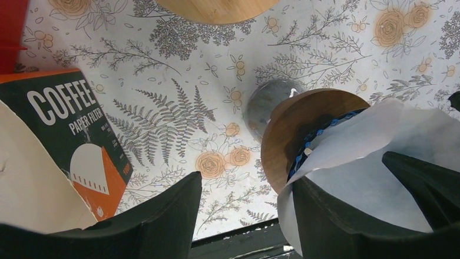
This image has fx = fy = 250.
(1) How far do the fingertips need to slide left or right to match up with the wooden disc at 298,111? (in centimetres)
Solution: right 3.7
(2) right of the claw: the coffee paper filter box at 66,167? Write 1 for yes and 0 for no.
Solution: 0
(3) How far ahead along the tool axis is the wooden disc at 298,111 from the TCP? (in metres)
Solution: 0.055
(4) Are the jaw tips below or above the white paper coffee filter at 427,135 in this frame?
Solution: below
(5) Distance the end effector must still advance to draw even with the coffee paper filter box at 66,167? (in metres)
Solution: 0.027
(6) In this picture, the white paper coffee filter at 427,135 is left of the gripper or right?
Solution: right
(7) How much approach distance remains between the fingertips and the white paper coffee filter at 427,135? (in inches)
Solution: 0.4
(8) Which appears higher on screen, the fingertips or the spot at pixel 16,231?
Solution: the fingertips
